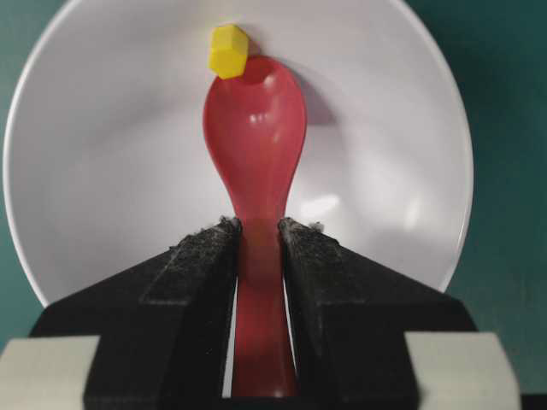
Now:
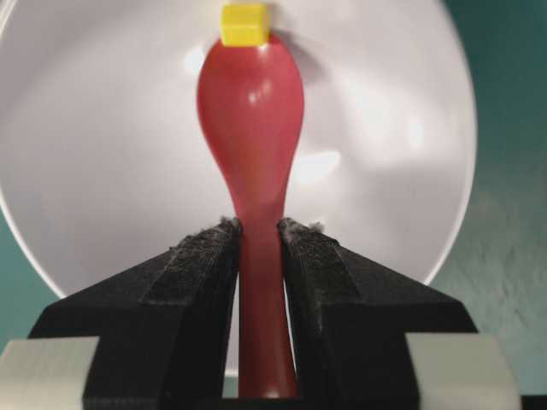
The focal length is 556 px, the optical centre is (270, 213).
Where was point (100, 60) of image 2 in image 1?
[133, 80]
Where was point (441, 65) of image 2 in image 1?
[444, 136]
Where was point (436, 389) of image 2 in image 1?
on the gripper
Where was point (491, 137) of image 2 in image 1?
[476, 233]
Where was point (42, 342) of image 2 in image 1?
on the gripper
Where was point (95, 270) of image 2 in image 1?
[72, 272]
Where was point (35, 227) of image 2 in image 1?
[28, 211]
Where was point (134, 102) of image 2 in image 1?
[152, 128]
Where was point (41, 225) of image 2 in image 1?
[34, 211]
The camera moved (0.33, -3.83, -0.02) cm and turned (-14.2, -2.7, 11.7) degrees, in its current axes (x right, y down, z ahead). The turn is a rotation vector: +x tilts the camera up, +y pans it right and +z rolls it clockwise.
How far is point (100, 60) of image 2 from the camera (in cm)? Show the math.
In image 1: (133, 80)
Lens distortion: small
Without the rotation = (133, 80) rotated by (14.2, 2.7, -11.7) degrees = (109, -43)
Disparity in y = -43 - 60 = -103 px
Pixels from centre = -43 - 213 = -256 px
Depth = (focal length * move down - pixels from centre * move ahead) / disparity = (556 * (-3.83) - (-256) * (-0.02)) / (-103) = (-2129.48 - 5.12) / (-103) = -2134.6 / (-103) = 20.7 cm
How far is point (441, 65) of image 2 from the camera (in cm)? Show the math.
In image 1: (444, 136)
Lens distortion: small
Without the rotation = (444, 136) rotated by (14.2, 2.7, -11.7) degrees = (452, -55)
Disparity in y = -55 - 65 = -120 px
Pixels from centre = -55 - 213 = -268 px
Depth = (focal length * move down - pixels from centre * move ahead) / disparity = (556 * (-3.83) - (-268) * (-0.02)) / (-120) = (-2129.48 - 5.36) / (-120) = -2134.84 / (-120) = 17.8 cm
